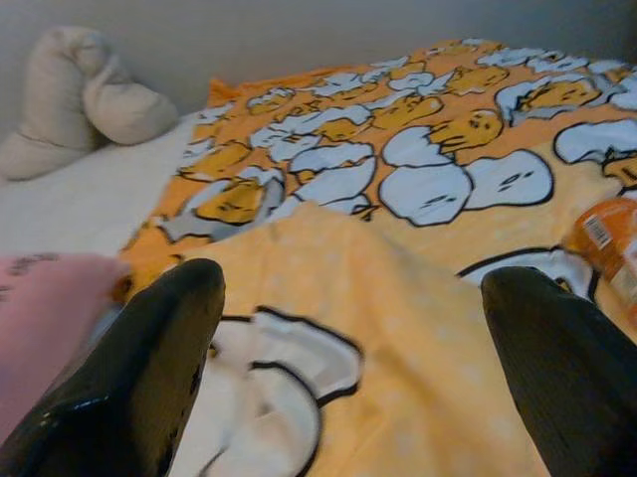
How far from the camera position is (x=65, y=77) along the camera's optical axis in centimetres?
109.7

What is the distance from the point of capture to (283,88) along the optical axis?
1.189 m

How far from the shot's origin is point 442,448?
0.210 m

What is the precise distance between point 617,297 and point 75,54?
4.288 feet

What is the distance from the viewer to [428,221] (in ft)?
1.483

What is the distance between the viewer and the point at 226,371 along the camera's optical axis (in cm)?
33.5

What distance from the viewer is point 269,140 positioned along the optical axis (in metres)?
0.837

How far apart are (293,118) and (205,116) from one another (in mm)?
349

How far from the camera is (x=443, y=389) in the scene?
21.6 centimetres

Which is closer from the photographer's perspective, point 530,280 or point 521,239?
point 530,280

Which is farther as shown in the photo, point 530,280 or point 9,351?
point 9,351

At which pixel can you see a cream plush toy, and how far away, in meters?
(69,93), 1.110 meters

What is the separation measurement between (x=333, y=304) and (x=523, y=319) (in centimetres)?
22.6

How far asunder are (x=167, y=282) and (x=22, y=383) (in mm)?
323

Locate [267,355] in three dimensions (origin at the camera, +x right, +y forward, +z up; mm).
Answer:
(-41, 299, -88)

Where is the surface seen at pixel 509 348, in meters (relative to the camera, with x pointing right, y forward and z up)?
(0.042, 0.091, -0.025)

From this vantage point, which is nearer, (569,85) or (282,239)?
(282,239)

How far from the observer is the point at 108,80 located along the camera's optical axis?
1.132m
